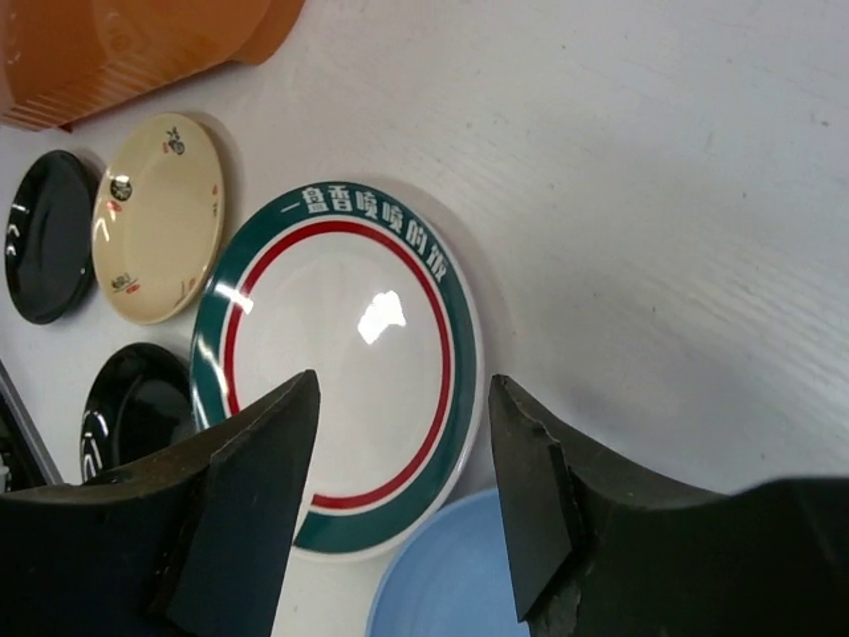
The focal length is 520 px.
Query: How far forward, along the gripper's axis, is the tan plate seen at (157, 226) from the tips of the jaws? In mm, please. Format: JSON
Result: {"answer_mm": 222}
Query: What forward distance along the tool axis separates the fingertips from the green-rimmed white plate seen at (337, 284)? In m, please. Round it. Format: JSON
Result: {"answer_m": 0.13}
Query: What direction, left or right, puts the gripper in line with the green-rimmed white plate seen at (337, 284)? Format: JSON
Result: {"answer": "left"}
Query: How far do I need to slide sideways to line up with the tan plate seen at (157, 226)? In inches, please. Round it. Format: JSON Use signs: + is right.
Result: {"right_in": -8}
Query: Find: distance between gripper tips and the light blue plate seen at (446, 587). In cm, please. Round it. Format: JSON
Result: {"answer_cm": 15}
